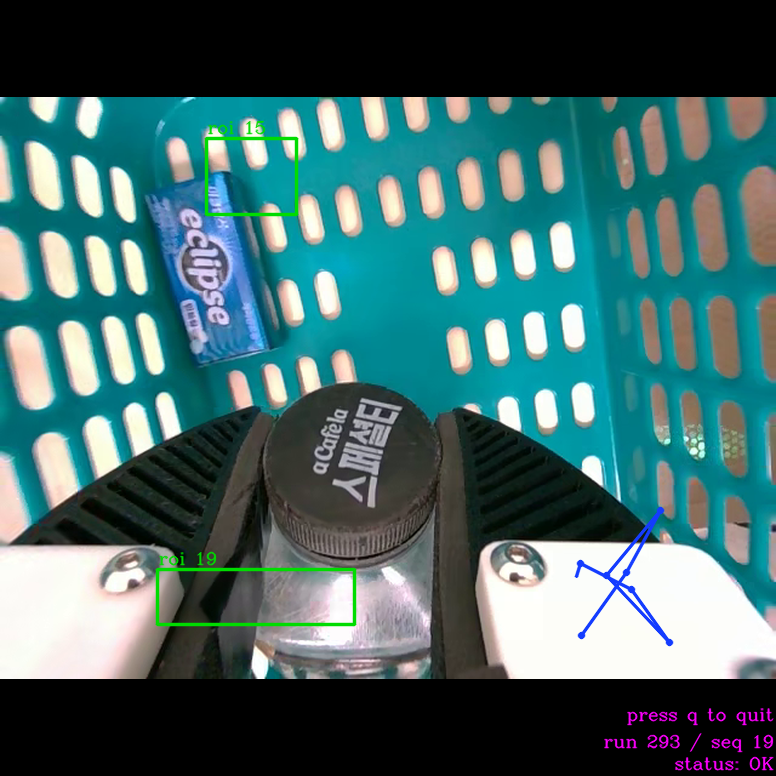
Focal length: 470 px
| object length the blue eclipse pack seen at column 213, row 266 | 75 millimeters |
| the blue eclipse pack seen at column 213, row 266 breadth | 39 millimeters |
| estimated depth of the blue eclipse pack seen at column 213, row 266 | 200 millimeters |
